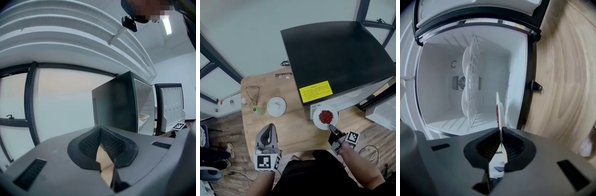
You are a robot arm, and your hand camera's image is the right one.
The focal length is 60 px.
Of pixel (463, 125) and pixel (516, 63), the one sitting further away is pixel (463, 125).
Pixel (475, 61) lies at roughly 23.9 centimetres from the camera.
Of pixel (510, 105) and pixel (516, 106), nearest the camera position is pixel (516, 106).
The depth of pixel (491, 131) is 8.3 centimetres.
Relative to the camera, pixel (474, 124) sits at a depth of 24.4 centimetres.
